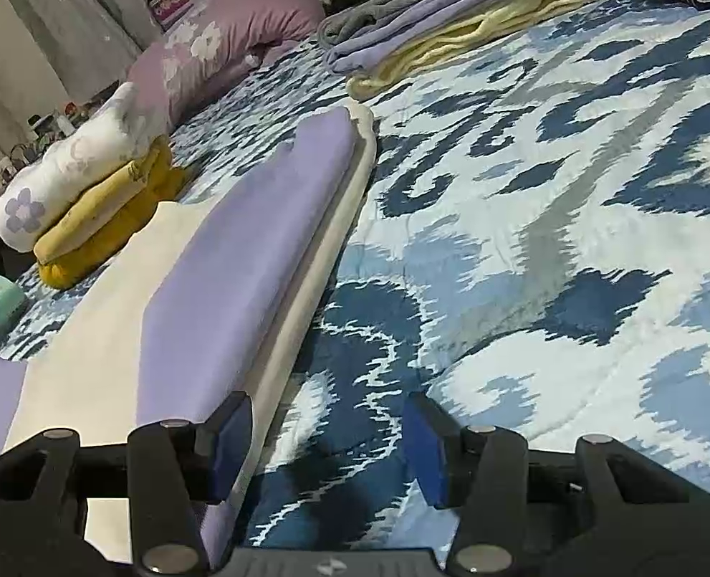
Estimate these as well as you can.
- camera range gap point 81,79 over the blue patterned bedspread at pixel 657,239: 164.0 cm.
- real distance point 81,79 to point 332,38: 178.0 cm.
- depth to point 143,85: 133.2 cm.
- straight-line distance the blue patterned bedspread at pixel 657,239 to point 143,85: 147.2 cm.
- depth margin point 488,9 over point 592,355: 26.9 cm.
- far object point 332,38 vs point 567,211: Point 332,38.
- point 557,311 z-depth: 15.4 cm.
